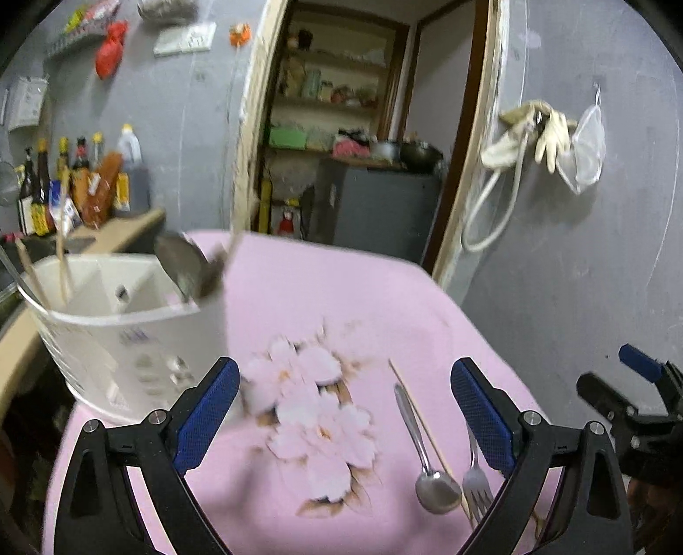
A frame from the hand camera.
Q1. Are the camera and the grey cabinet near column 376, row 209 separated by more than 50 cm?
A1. yep

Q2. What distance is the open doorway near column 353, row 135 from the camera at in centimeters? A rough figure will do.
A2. about 177 cm

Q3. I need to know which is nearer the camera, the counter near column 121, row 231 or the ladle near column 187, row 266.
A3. the ladle

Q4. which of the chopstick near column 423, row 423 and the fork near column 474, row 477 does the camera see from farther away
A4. the chopstick

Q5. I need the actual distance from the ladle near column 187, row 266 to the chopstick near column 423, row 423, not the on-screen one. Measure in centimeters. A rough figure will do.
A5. about 23 cm

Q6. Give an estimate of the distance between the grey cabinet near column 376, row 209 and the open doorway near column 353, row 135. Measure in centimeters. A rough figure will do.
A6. about 95 cm

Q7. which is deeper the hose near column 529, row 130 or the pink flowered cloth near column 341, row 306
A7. the hose

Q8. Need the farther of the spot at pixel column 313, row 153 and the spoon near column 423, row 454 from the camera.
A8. the spot at pixel column 313, row 153

